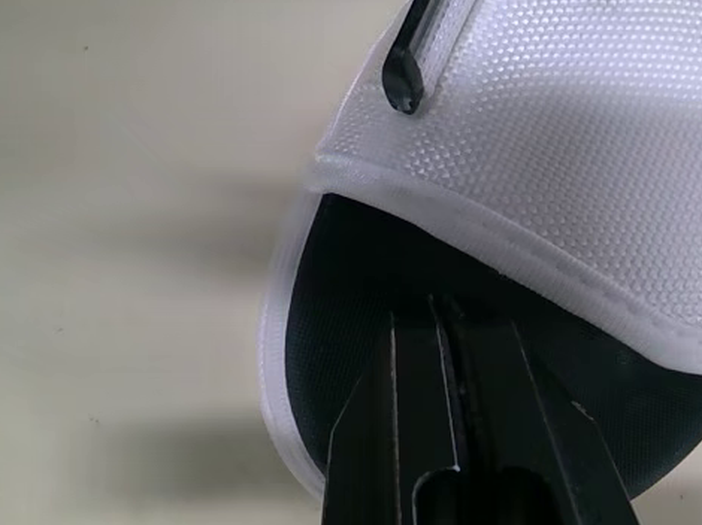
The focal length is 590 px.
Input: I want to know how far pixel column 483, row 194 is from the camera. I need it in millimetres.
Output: 89 millimeters
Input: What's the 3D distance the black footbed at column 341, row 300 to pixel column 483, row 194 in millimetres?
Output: 30 millimeters
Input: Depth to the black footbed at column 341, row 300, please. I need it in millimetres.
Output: 100 millimeters
